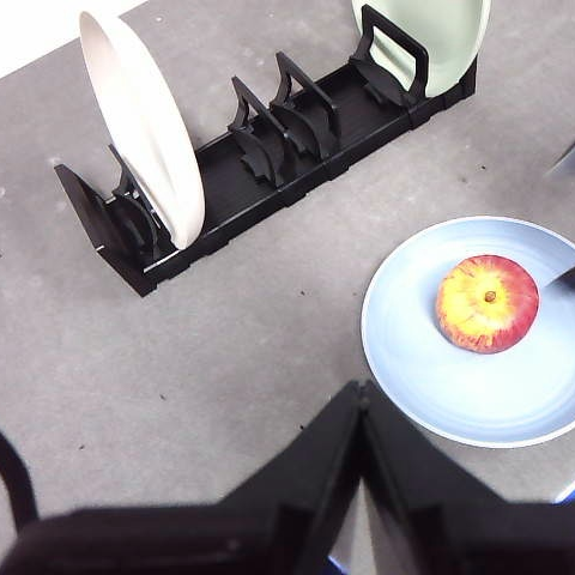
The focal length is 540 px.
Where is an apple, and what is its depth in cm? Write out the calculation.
Pixel: (488, 300)
Edges: (436, 304), (538, 304)
Size in pixels = 538 - 436 = 102 px
Real size ≈ 7.7 cm
Distance = focal length * real size / size in pixels = 540 * 7.7 / 102 = 40.8 cm
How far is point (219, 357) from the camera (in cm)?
46.9
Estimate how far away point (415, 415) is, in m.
0.409
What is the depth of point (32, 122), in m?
0.655
